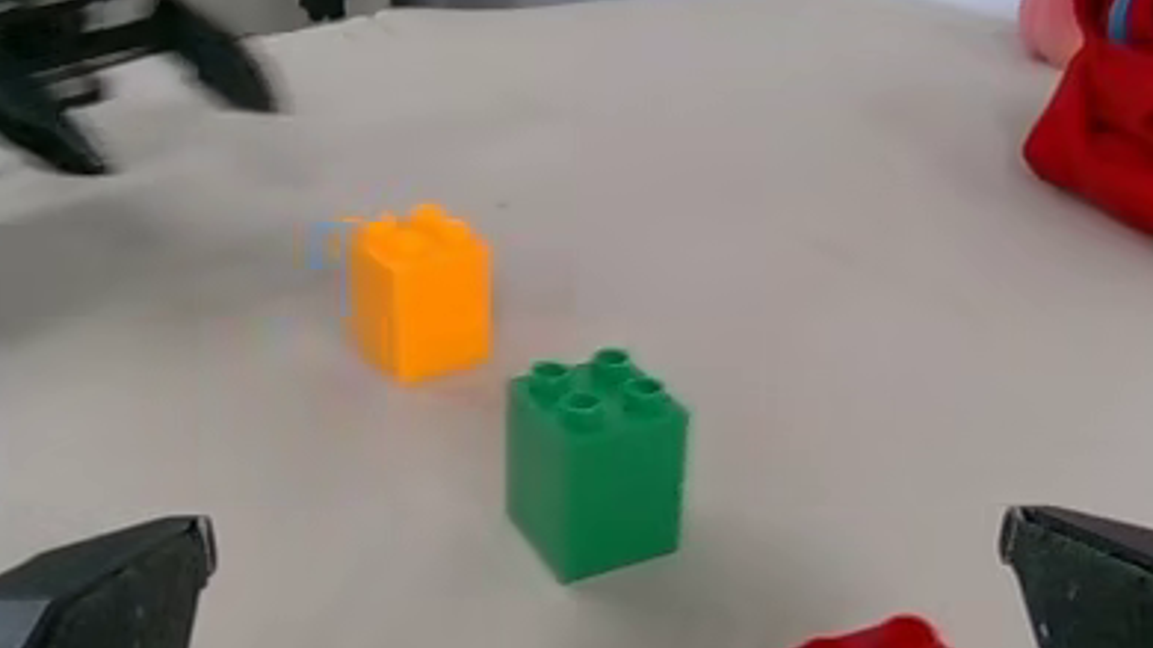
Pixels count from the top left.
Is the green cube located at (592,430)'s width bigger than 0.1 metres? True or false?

false

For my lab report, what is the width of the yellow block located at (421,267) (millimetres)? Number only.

40

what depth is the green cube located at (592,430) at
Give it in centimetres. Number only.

25.2

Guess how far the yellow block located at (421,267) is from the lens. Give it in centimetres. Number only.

33.0

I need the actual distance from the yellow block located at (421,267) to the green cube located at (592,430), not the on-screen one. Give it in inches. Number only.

4.0

